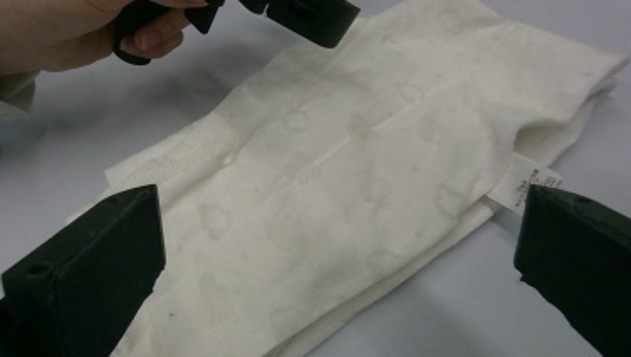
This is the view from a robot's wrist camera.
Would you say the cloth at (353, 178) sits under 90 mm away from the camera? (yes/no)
No.
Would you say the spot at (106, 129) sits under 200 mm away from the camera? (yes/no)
No.
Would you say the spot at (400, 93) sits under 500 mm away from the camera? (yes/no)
Yes.
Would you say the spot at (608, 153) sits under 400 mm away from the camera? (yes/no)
Yes.
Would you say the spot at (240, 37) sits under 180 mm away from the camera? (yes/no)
No.
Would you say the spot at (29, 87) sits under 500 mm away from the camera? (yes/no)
Yes.
